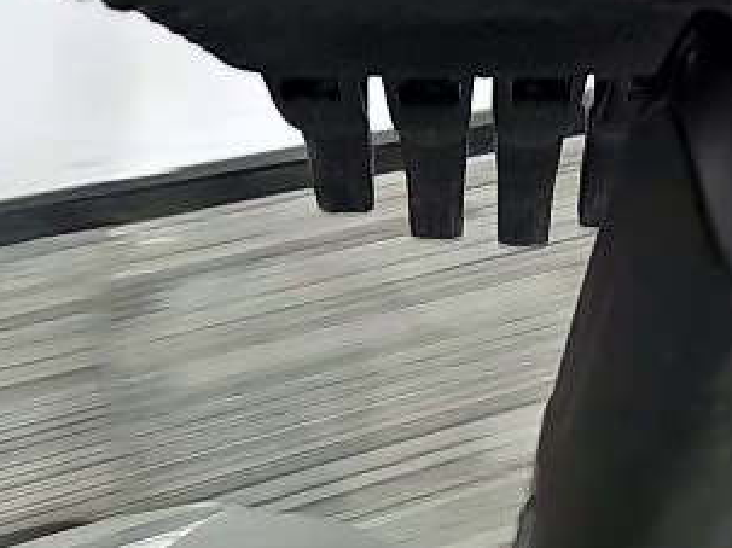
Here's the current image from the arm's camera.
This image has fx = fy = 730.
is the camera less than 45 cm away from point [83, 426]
no
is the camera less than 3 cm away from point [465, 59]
no
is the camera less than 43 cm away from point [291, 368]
no
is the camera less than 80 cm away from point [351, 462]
yes
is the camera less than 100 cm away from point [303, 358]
yes
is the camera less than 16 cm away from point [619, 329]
yes
